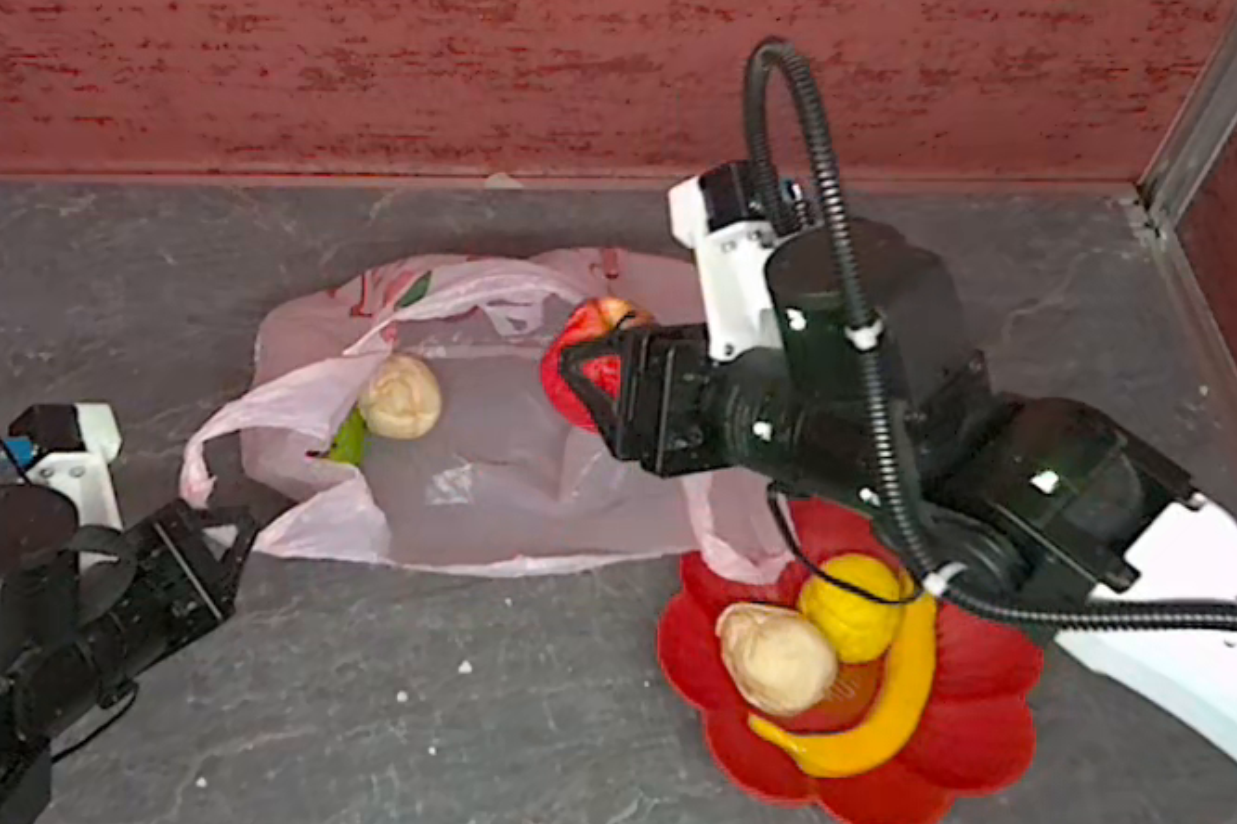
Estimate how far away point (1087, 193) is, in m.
1.24
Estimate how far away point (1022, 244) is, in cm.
120.4
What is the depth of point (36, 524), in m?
0.59
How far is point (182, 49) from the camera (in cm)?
115.0
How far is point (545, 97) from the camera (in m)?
1.19
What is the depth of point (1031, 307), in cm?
115.4
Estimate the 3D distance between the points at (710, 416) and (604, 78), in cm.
60.6
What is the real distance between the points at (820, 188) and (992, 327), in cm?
73.8
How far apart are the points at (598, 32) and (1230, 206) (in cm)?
58.6
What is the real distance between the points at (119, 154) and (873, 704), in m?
0.80
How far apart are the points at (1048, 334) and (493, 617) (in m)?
0.55
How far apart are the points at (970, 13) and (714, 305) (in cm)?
62.8
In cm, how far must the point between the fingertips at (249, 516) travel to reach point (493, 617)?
25.6
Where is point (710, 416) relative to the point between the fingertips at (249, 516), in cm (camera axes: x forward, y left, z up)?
-15.3, -23.9, 7.0
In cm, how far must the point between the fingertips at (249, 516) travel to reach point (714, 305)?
30.9
